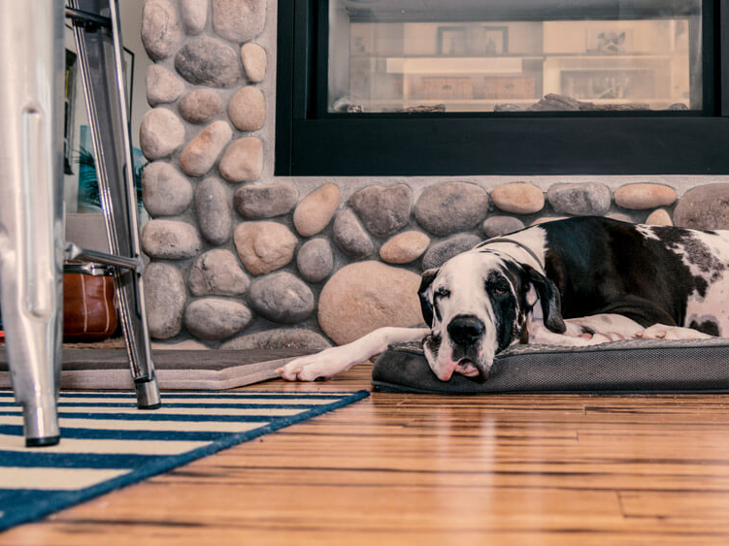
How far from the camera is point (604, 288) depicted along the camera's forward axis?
2111 millimetres

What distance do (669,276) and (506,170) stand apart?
728 mm

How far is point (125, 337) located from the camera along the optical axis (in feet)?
4.01

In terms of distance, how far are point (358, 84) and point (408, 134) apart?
351mm

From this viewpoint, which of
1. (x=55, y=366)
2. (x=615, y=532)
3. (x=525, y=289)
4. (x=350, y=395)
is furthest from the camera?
(x=525, y=289)

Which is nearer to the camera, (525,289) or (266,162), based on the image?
(525,289)

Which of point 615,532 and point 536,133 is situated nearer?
point 615,532

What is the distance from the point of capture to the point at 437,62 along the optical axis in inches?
117

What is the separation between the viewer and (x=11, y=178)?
0.84 meters

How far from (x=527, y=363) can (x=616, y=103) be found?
160cm

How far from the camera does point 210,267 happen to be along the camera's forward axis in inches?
111

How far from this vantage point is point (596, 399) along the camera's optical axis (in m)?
1.54

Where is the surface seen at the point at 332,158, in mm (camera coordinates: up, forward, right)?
(400, 2812, -112)

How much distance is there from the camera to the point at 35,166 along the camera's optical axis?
0.85 m

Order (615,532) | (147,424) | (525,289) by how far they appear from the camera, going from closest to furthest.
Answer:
(615,532) → (147,424) → (525,289)

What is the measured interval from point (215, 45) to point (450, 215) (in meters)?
1.04

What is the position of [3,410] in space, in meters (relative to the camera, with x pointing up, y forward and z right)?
(-0.21, 1.24, -0.56)

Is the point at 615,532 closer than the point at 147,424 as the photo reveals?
Yes

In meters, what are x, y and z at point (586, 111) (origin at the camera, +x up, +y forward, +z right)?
(0.56, 2.80, 0.76)

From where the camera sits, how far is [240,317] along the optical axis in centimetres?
279

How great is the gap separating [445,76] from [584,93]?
50 cm

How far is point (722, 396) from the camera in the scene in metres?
1.58

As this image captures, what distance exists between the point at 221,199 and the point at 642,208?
1.42m
